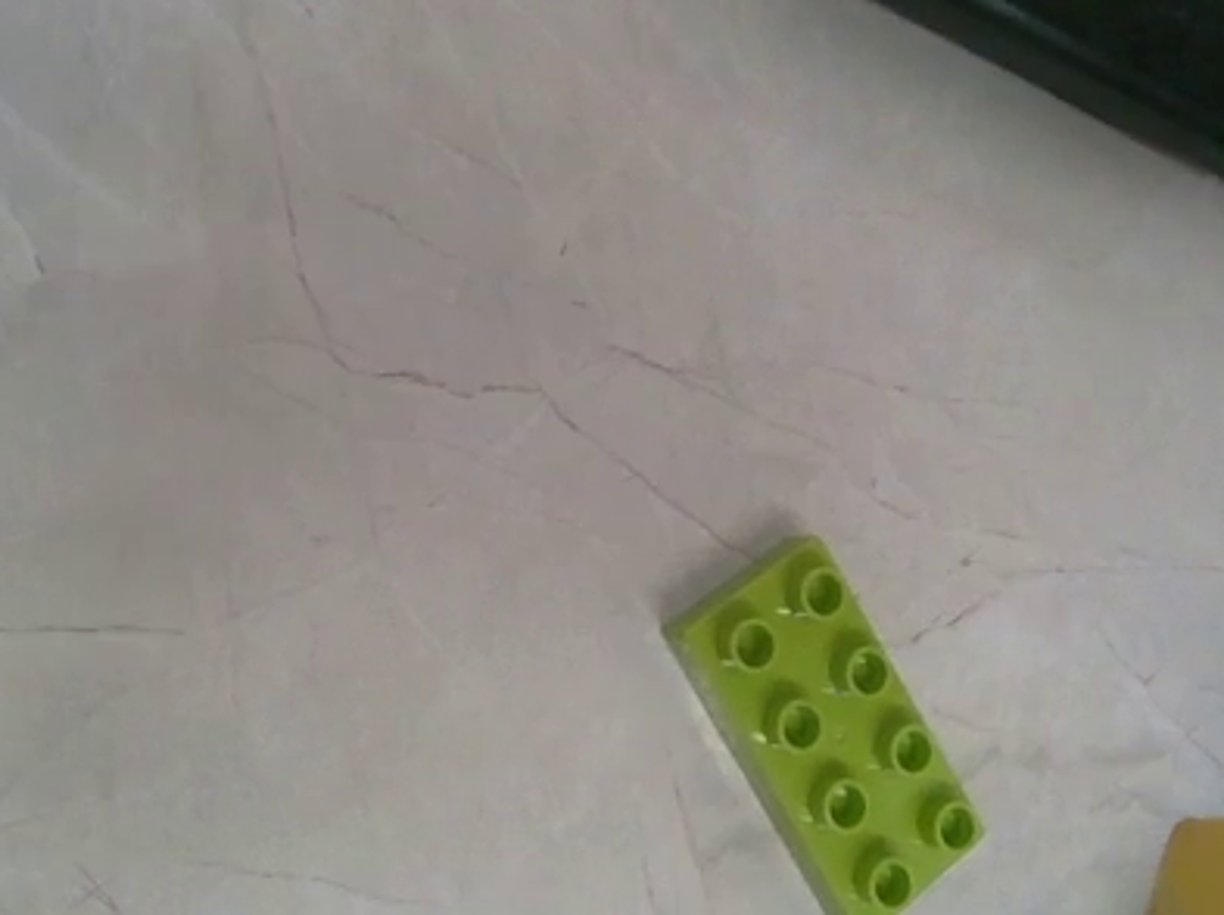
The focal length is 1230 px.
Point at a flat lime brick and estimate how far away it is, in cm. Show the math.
Location: (826, 736)
Endpoints: (735, 576), (920, 893)
Size in the image = √((920 − 735)² + (893 − 576)²) = 367 px
Real size ≈ 6.3 cm
Depth = focal length × real size ÷ size in the image = 1230 × 6.3 ÷ 367 = 21.1 cm
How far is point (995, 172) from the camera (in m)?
0.249
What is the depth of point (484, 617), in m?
0.203
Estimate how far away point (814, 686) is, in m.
0.210
